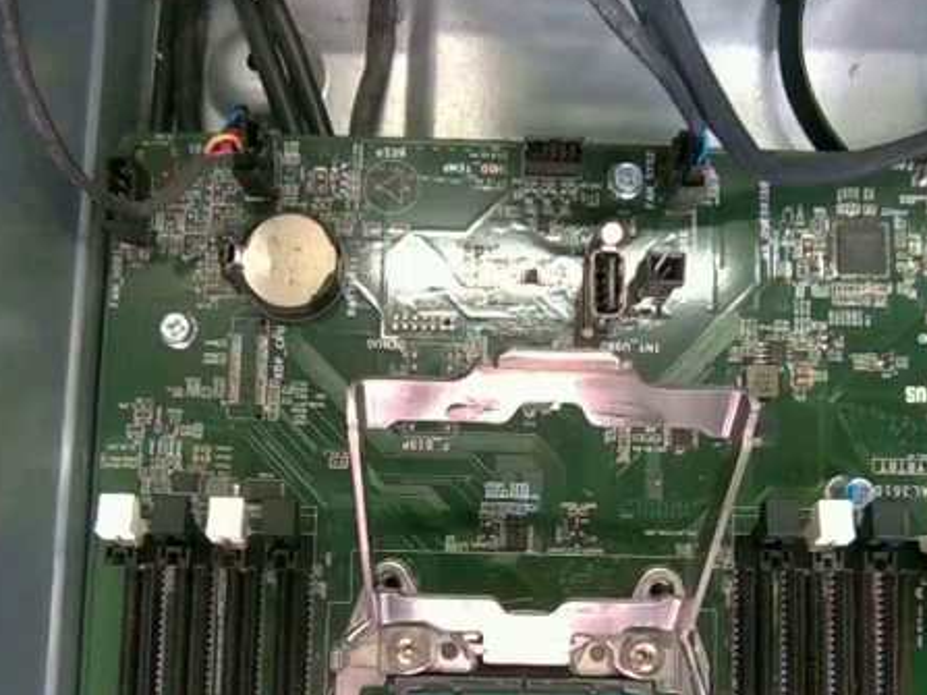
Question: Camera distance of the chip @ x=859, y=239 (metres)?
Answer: Approximately 0.178 metres.

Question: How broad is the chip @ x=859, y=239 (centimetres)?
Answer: It's about 1.1 centimetres across.

